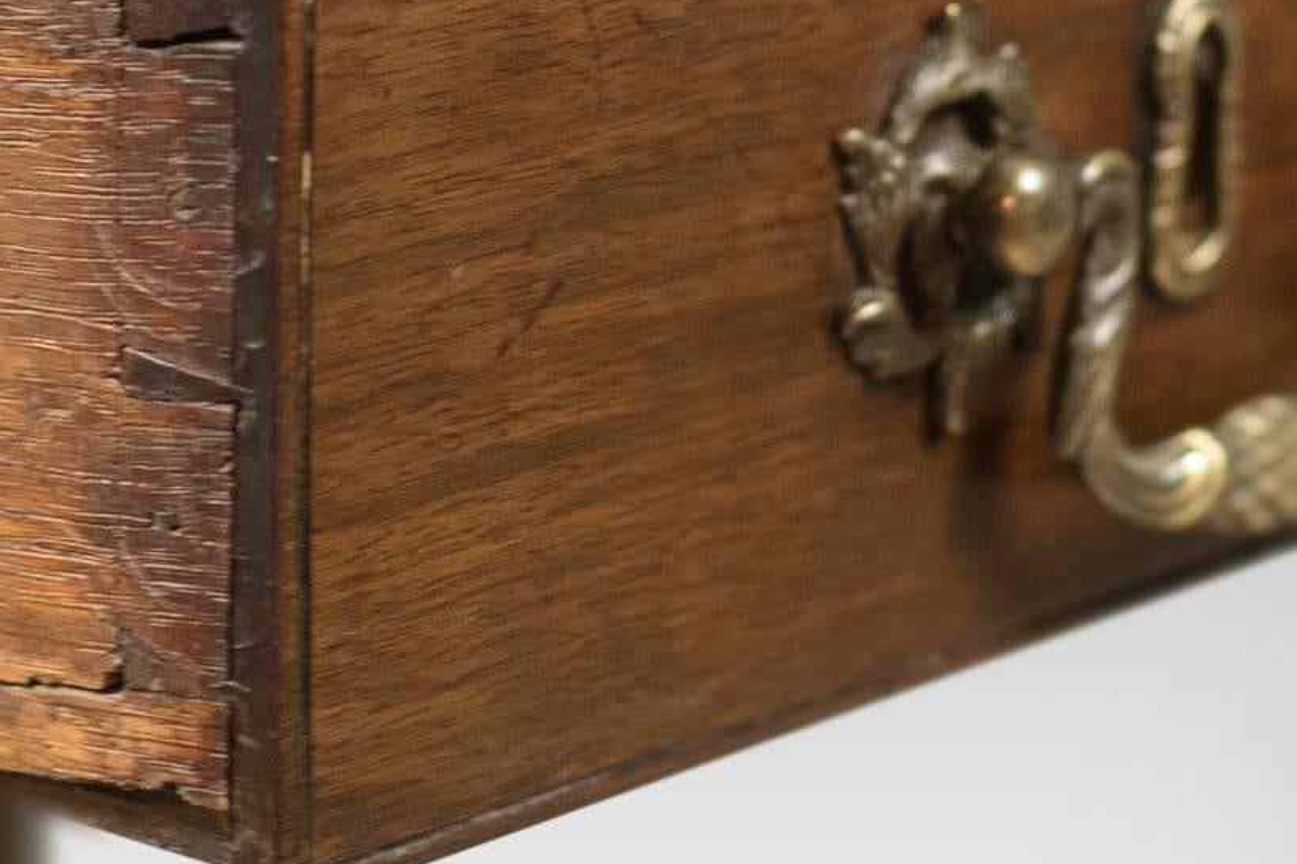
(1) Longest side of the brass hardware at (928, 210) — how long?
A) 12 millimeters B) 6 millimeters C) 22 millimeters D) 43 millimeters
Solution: D) 43 millimeters
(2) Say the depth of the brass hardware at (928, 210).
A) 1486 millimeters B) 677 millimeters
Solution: B) 677 millimeters
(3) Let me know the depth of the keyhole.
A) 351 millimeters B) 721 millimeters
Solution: B) 721 millimeters
